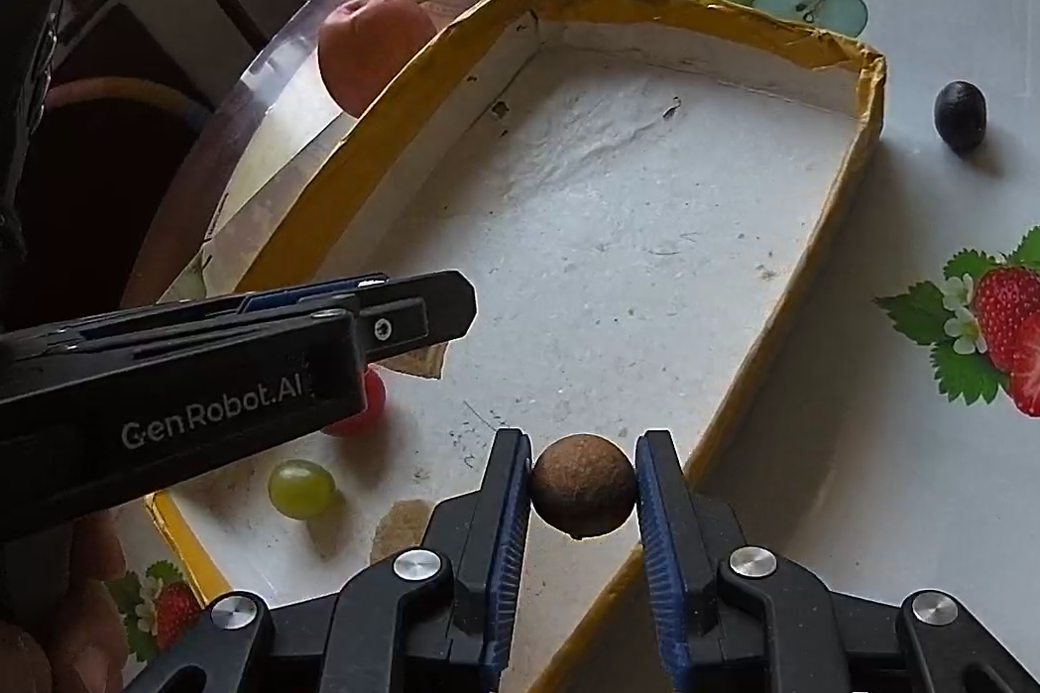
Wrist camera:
farthest of the small round brown fruit located at 581,483 and the green grape located at 300,487 - the green grape
distance from the green grape located at 300,487 to the small round brown fruit located at 581,483 - 6 inches
